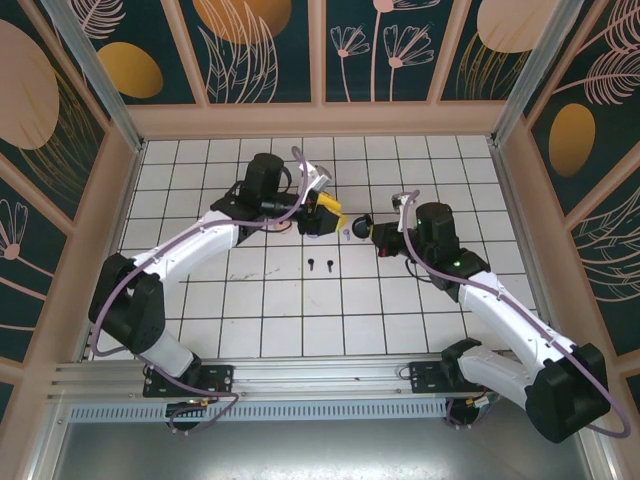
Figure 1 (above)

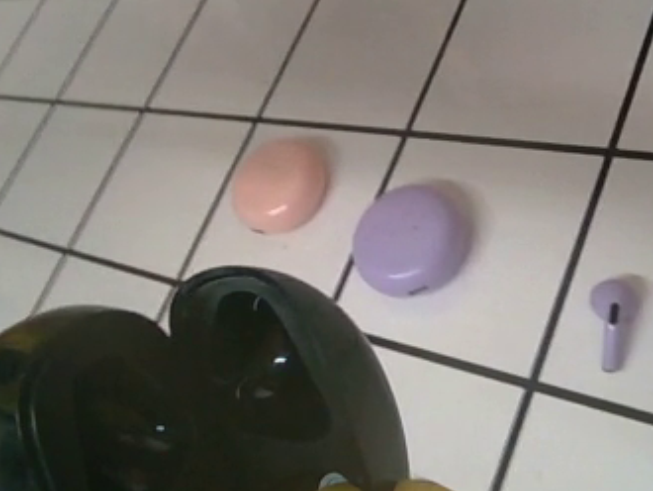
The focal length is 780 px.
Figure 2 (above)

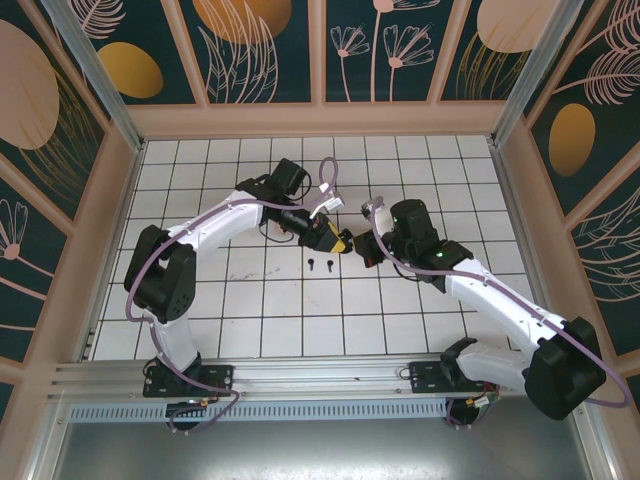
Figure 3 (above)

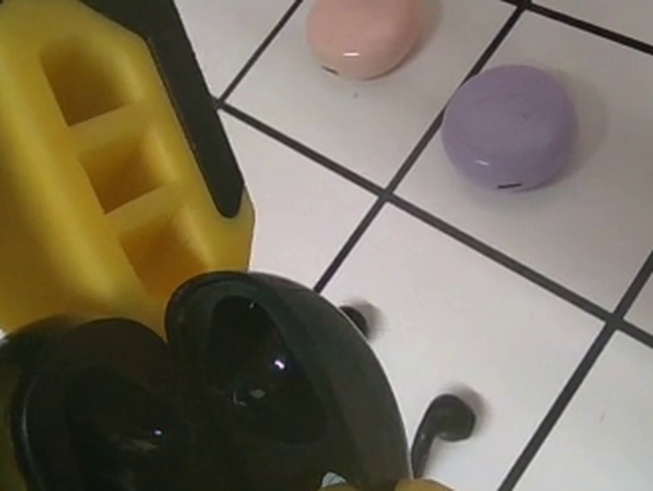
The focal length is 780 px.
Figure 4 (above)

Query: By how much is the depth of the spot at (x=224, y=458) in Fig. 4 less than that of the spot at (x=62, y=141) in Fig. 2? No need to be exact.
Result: 439 millimeters
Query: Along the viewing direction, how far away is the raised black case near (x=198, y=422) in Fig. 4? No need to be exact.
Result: 91 millimeters
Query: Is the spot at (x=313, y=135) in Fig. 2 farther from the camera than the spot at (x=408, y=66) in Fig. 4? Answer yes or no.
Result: yes
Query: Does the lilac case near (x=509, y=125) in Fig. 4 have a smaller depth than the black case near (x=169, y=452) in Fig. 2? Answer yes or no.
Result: no
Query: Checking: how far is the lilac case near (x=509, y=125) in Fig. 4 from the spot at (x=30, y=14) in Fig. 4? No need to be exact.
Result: 211 millimeters
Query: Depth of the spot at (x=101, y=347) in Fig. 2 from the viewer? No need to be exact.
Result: 92 millimeters
